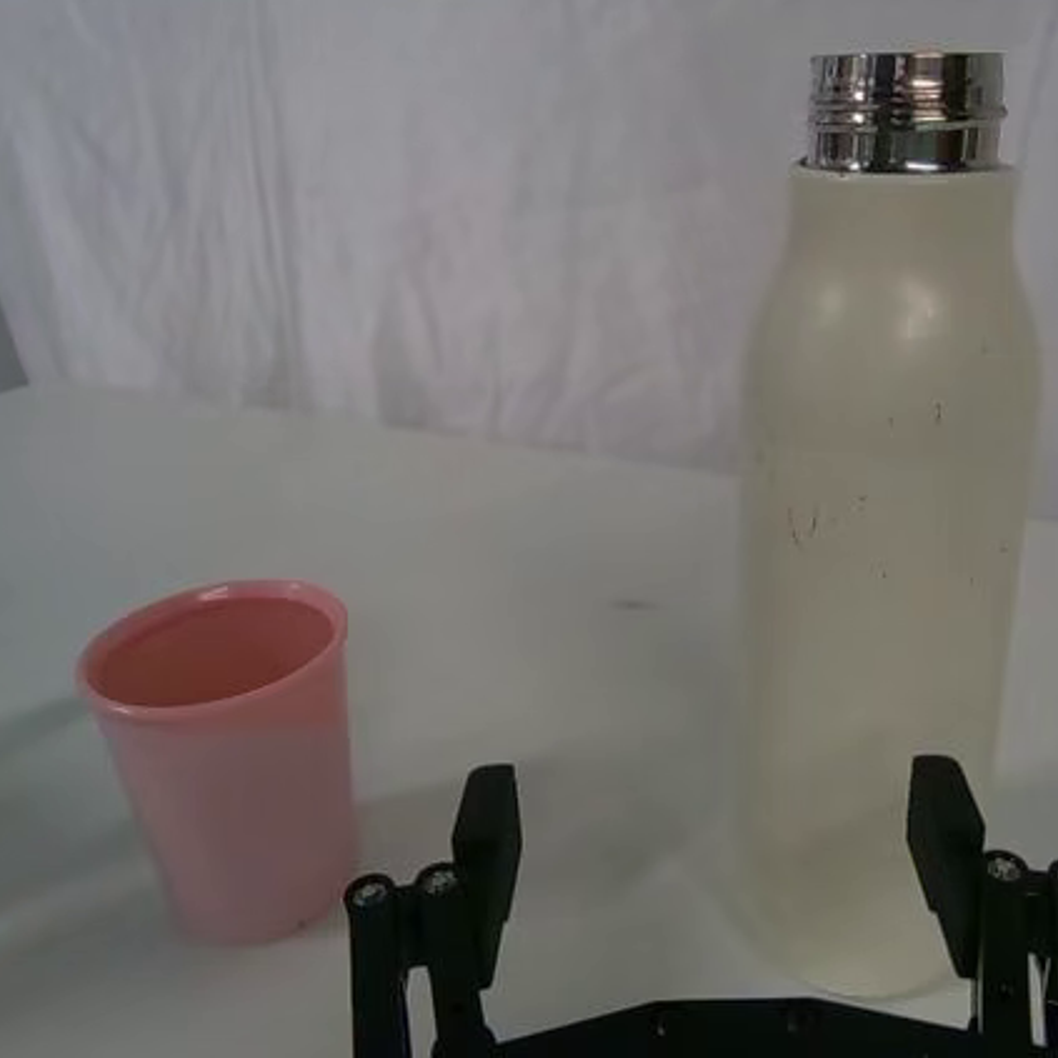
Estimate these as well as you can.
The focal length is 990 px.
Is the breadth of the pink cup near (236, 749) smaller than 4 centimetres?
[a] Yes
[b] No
b

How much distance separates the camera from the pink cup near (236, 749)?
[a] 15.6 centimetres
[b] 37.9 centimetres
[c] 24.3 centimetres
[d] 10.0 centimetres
c

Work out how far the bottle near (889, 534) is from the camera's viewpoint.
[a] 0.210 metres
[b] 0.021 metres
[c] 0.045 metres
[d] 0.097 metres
a

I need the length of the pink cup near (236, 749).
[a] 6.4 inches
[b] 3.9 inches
b

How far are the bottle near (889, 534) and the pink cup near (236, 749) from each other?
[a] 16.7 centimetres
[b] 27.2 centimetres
a

